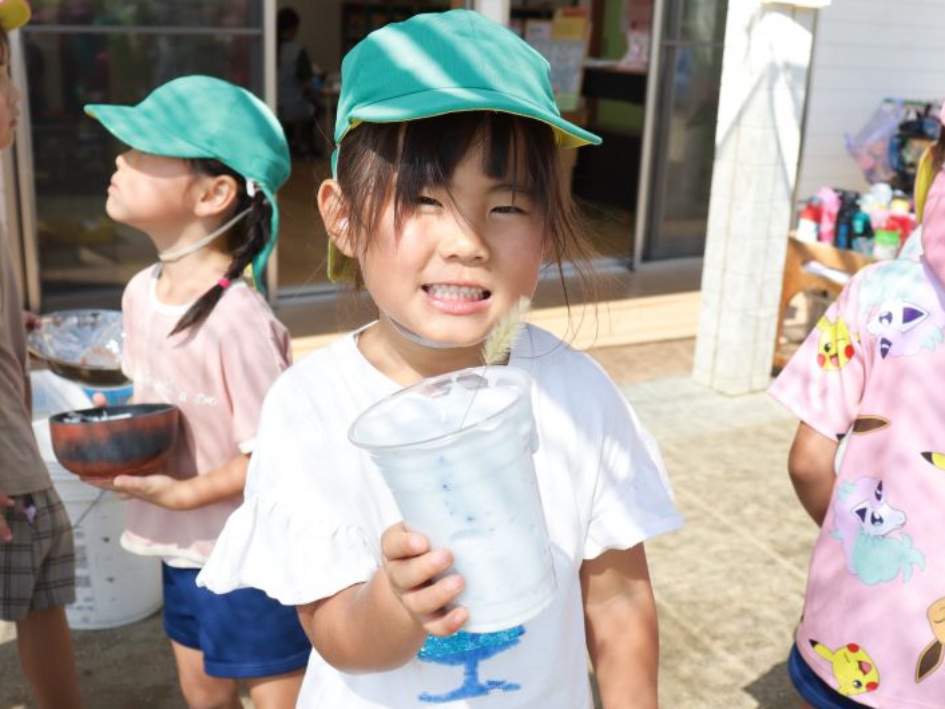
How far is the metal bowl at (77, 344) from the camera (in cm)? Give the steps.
Opposite edges: (28, 348), (122, 348)
Real span ≈ 28.3 cm
Apparent span = 122 - 28 = 94 px
Focal length ≈ 1130 px
Distance = focal length * real span / apparent span = 1130 * 28.3 / 94 = 340.2 cm
